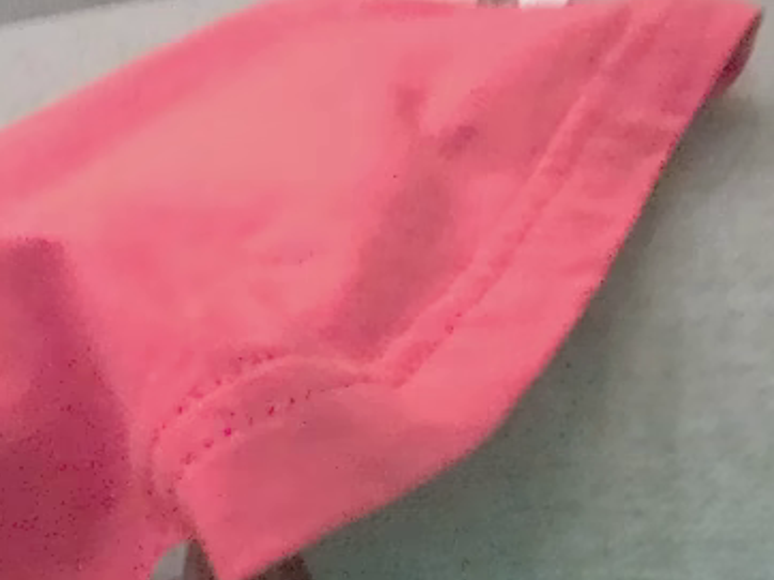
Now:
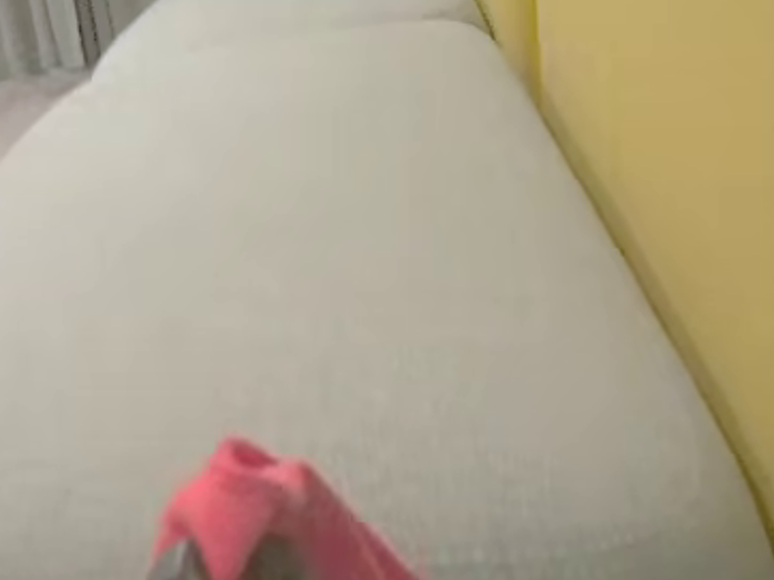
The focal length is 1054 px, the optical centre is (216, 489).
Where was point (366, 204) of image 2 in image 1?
out of view
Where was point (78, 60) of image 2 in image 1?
out of view
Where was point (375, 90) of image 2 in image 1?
out of view
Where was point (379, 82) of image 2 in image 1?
out of view
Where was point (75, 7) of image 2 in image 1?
out of view
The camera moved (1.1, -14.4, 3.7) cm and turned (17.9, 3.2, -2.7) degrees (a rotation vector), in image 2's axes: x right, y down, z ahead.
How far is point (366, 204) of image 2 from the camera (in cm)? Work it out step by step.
In image 1: out of view, so can't triangulate
Estimated depth ~ 71.9 cm
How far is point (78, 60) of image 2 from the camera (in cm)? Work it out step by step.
In image 1: out of view, so can't triangulate
Estimated depth ~ 345.2 cm
